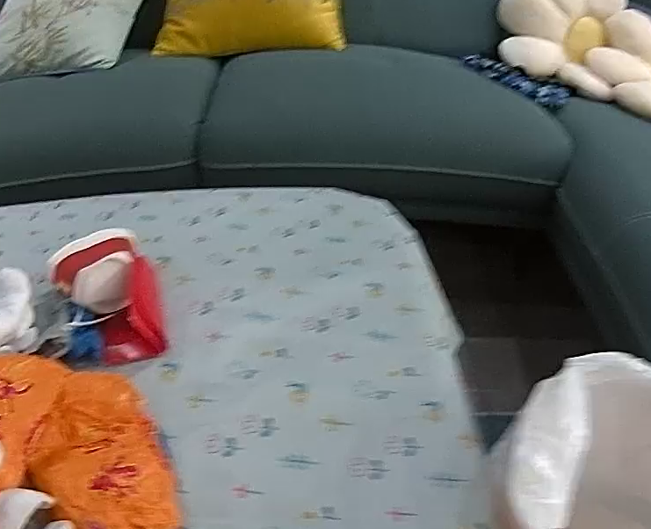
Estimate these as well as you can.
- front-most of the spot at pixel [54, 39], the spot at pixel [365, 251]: the spot at pixel [365, 251]
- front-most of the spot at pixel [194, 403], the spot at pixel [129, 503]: the spot at pixel [129, 503]
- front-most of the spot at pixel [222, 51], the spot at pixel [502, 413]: the spot at pixel [502, 413]
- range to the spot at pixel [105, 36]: 1.087 m
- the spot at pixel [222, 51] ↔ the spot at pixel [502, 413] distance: 0.985 m
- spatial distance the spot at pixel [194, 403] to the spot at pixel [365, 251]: 0.231 m
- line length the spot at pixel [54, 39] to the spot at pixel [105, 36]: 0.121 m
